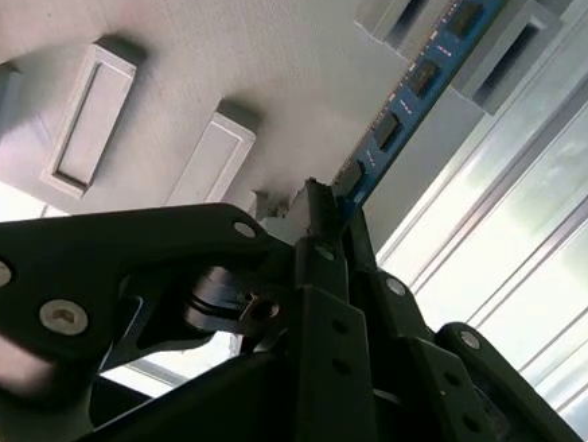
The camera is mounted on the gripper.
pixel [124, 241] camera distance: 96 millimetres
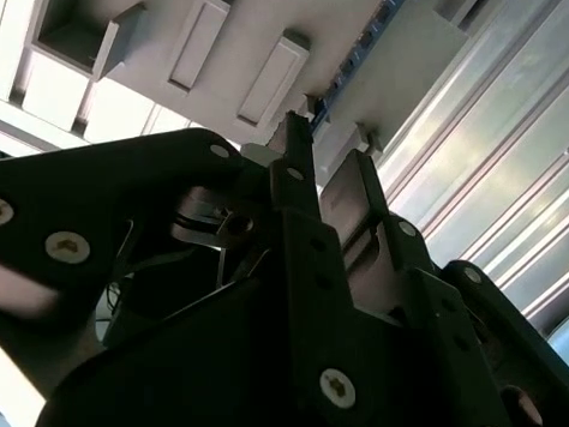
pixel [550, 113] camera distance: 283 millimetres
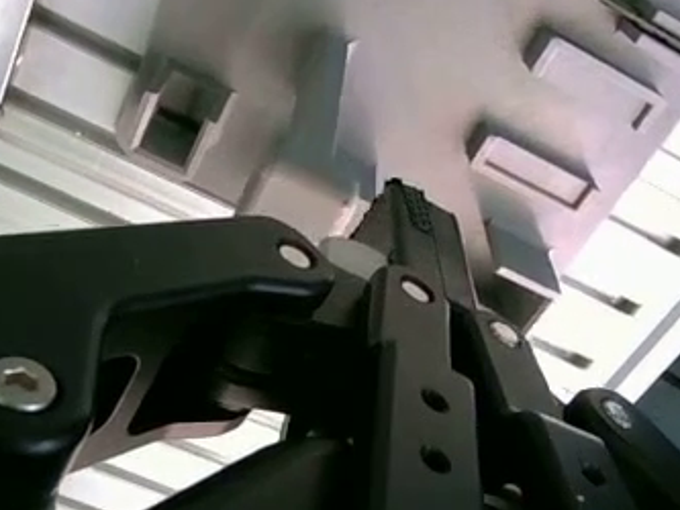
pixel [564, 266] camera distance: 390 millimetres
